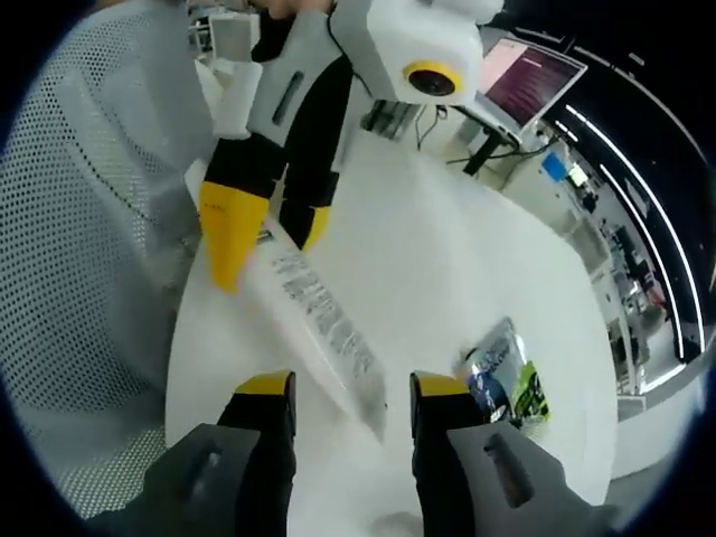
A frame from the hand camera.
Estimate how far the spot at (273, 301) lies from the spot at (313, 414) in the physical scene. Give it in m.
0.077
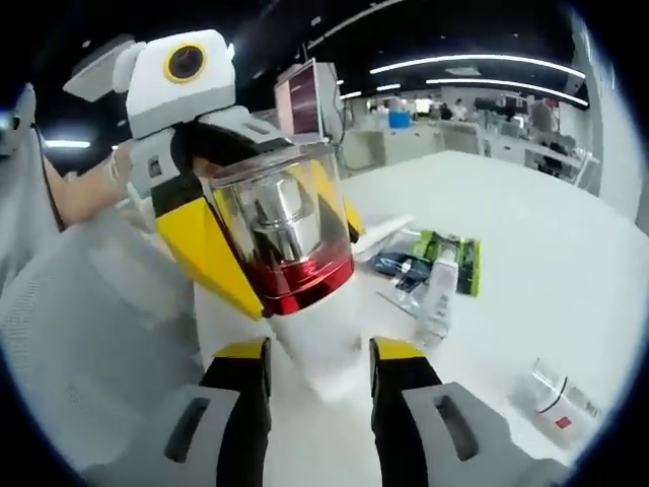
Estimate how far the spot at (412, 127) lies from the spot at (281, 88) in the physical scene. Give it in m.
2.378
